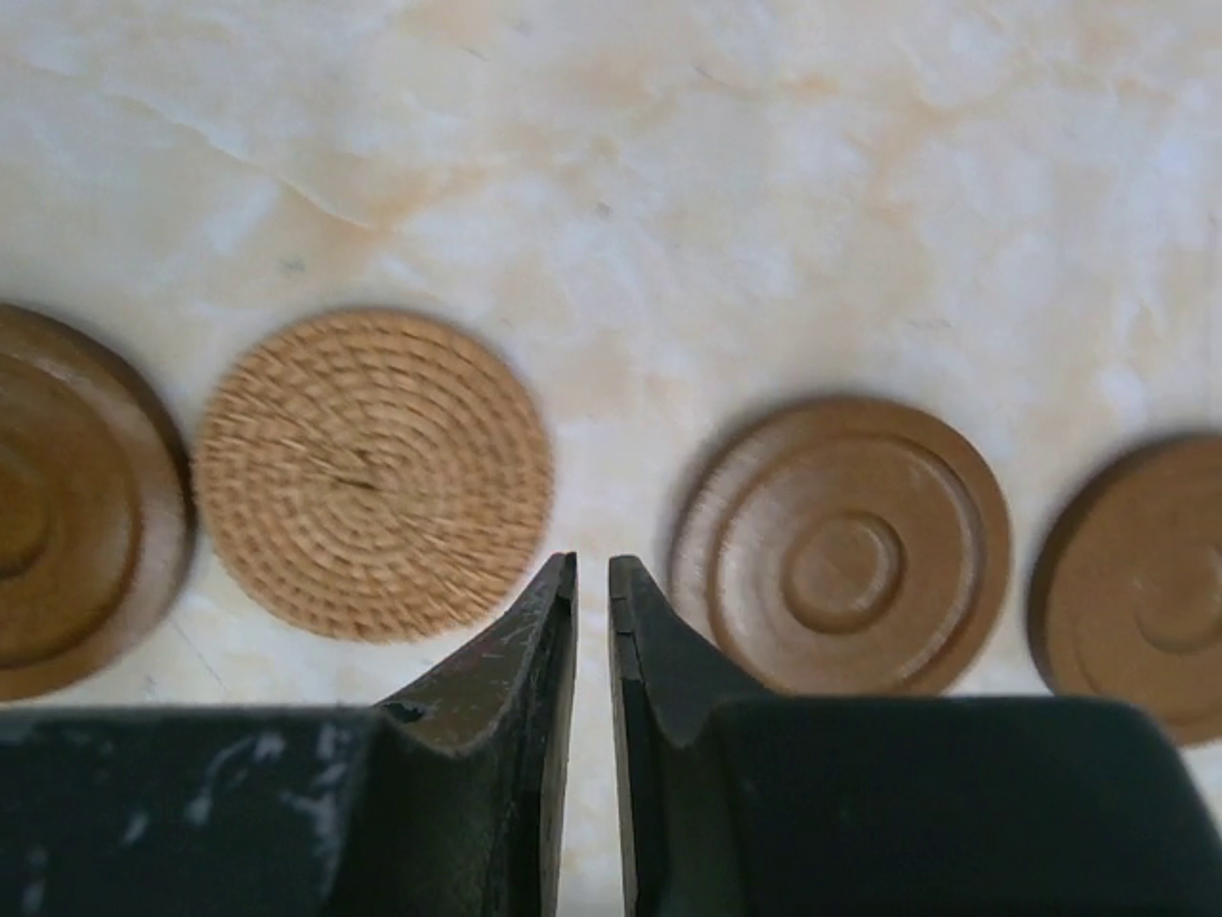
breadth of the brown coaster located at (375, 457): 9.8 centimetres
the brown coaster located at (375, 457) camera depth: 21.0 centimetres
